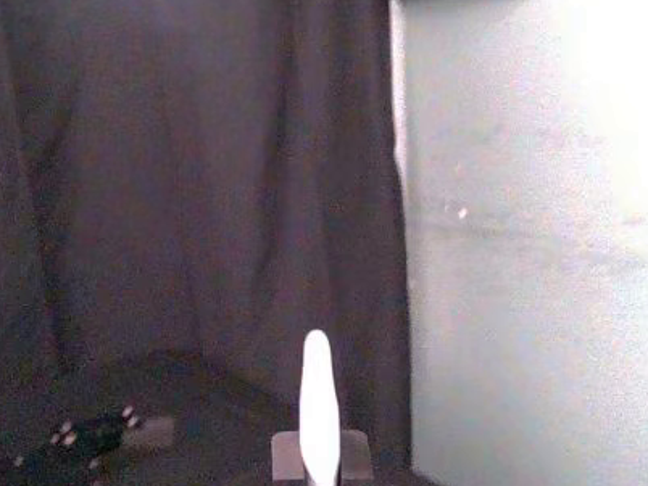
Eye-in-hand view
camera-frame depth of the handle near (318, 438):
5.7 in
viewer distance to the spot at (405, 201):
35.8 in
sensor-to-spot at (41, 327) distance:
28.6 in
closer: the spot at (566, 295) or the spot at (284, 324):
the spot at (566, 295)
